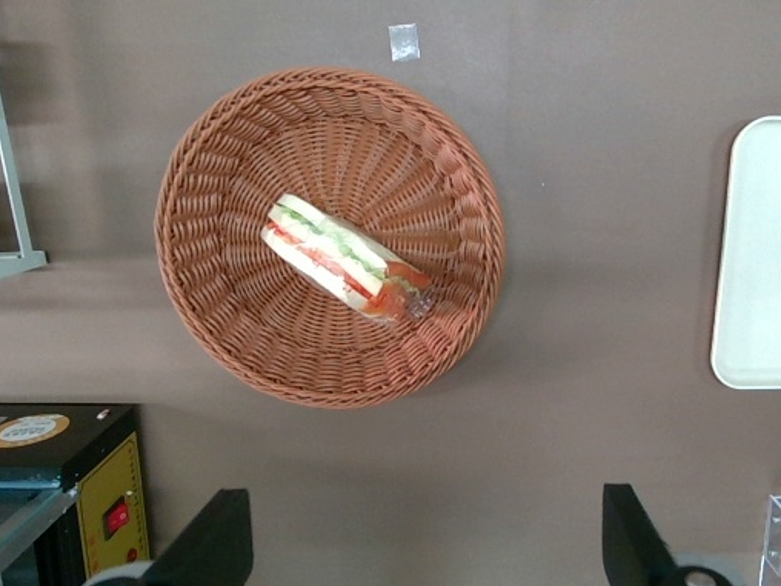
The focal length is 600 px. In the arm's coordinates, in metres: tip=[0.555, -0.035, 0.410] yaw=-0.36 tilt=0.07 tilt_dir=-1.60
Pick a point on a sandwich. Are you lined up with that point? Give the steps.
Sandwich: pixel (343, 260)
Spot straight below the gripper: (441, 233)
Gap right in the picture ≈ -0.074 m
Gap up in the picture ≈ -0.005 m
Picture right, in the arm's axes = (cos(yaw), sin(yaw)) = (cos(-0.36), sin(-0.36)) = (0.936, -0.352)
Picture up, in the arm's axes = (-sin(yaw), cos(yaw)) = (0.352, 0.936)
Move = gap right × picture right + gap up × picture up = -0.074 × (0.936, -0.352) + (-0.005) × (0.352, 0.936) = (-0.071, 0.021) m
New position = tip + move = (0.555, -0.035) + (-0.071, 0.021) = (0.484, -0.014) m
Distance to move = √((-0.071)² + 0.021²) = 0.074 m
Lined up (within 0.02 m)? 0.074 ≥ 0.02, so no
